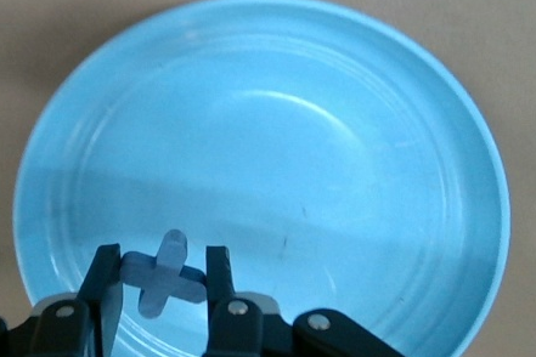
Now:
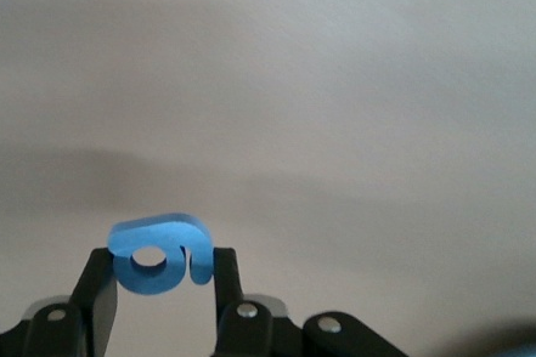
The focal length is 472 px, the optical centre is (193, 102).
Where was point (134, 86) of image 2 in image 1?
out of view
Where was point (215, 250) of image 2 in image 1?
on the gripper
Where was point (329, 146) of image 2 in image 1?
out of view
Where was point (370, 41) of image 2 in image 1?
out of view
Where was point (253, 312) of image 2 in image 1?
on the gripper
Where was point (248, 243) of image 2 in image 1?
out of view
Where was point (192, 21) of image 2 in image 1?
out of view
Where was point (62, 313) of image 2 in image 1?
on the gripper
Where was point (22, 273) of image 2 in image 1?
out of view
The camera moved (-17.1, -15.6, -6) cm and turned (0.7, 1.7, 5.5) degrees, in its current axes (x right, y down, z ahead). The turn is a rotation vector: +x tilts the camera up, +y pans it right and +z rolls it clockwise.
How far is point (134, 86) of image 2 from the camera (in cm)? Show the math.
In image 1: out of view, so can't triangulate
Depth ≈ 22.9 cm
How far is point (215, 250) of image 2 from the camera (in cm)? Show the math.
In image 1: it moves with the camera, so can't triangulate
Depth ≈ 15.0 cm
